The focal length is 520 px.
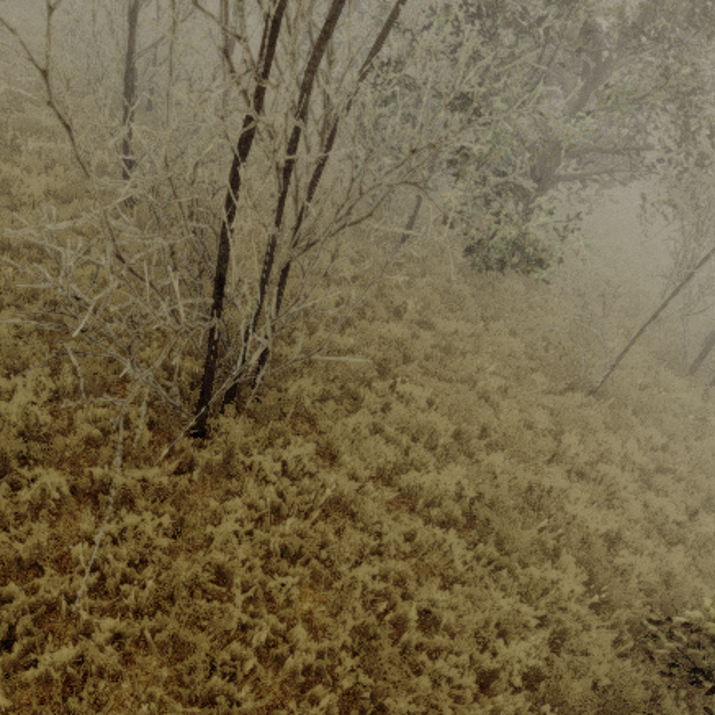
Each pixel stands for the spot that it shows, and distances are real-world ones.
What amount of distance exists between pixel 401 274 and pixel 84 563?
8.93m

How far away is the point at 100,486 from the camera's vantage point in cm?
554

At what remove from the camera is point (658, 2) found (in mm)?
9077

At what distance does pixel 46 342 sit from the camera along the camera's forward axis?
22.0 ft

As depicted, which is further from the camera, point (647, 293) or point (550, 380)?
point (647, 293)

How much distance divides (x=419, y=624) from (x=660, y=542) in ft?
13.8

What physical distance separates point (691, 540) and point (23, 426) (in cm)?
927

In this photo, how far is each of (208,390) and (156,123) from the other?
10.5m

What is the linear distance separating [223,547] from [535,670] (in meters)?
3.63

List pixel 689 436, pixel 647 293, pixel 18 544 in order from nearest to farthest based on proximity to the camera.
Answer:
pixel 18 544, pixel 689 436, pixel 647 293

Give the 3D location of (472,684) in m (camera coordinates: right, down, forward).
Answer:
(1.14, 3.27, 4.93)

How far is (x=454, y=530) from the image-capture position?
6.58 metres

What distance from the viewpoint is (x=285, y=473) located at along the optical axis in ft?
22.0

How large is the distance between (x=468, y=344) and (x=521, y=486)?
144 inches

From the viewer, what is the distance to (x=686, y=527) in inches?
325

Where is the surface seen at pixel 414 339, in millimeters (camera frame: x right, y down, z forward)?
(1065, -283, 9944)

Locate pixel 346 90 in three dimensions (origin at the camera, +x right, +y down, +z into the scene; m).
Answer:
(-0.11, -2.30, 4.88)

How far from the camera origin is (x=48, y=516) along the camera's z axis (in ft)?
17.0

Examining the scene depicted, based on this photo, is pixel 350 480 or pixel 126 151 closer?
pixel 350 480

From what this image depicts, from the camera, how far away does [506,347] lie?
10.0 metres

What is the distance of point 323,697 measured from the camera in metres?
4.40

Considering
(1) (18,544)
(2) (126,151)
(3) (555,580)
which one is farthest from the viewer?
(2) (126,151)
